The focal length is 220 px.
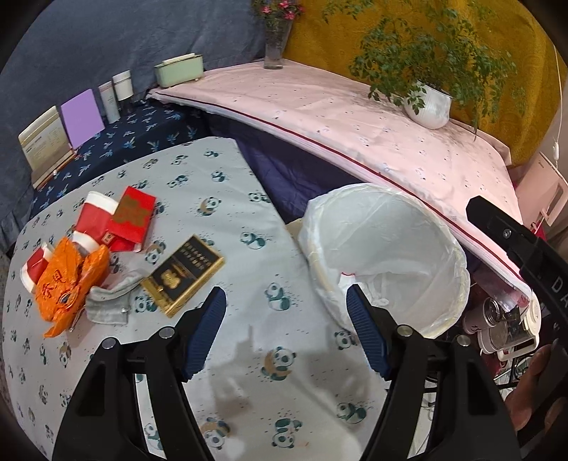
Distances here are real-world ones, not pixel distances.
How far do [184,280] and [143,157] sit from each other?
0.334 m

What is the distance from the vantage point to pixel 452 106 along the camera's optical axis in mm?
558

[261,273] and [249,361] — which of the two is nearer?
[249,361]

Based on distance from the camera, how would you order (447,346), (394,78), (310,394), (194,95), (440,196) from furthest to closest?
(194,95) → (394,78) → (440,196) → (310,394) → (447,346)

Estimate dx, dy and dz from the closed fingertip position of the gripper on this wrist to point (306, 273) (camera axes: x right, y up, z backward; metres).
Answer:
(0.024, -0.014, -0.113)

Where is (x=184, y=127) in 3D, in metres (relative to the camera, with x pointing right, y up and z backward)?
(-0.354, 0.363, -0.652)

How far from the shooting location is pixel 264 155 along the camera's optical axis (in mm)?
703

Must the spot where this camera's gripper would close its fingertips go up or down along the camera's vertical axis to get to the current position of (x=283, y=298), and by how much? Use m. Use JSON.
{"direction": "down", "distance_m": 0.036}

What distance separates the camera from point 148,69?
0.607 meters

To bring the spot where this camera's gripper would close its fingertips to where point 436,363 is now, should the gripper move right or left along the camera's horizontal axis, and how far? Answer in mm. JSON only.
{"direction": "right", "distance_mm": 58}

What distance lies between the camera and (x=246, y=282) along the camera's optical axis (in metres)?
0.232

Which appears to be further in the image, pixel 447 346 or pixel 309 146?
pixel 309 146

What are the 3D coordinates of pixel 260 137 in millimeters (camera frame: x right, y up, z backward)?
(-77, 297, -647)

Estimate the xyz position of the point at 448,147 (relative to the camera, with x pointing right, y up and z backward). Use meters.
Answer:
(0.462, 0.233, -0.453)

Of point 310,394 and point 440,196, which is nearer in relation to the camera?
point 310,394

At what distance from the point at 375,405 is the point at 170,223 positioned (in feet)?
1.099

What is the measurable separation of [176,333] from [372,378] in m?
0.199

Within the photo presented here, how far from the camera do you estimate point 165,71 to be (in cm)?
56.8

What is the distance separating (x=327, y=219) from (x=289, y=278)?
0.387ft

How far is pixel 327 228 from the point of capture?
0.333m

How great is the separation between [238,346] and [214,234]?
0.142m

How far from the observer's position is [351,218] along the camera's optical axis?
0.366m

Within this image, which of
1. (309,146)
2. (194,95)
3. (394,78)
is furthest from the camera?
(194,95)

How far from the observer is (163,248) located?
252mm

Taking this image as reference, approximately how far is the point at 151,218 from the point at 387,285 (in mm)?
467

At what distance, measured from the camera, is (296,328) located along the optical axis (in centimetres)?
20.3

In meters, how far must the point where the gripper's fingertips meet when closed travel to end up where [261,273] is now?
0.112
